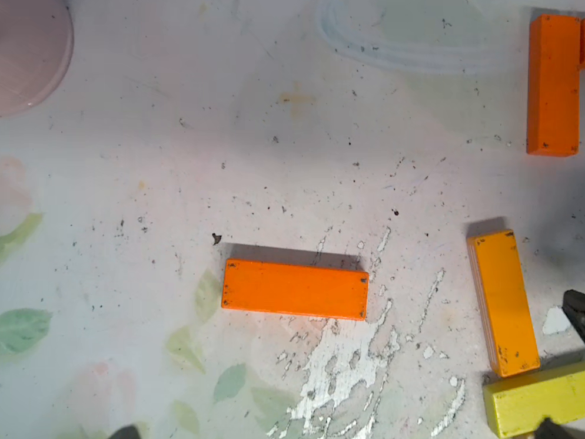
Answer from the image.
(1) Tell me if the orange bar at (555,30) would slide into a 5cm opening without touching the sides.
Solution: yes
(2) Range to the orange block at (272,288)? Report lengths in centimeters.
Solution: 24.4
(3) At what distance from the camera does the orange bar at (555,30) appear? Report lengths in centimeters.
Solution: 27.0
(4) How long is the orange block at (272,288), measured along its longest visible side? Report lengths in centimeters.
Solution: 8.9
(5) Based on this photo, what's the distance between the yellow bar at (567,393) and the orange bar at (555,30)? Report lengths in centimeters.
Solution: 22.8
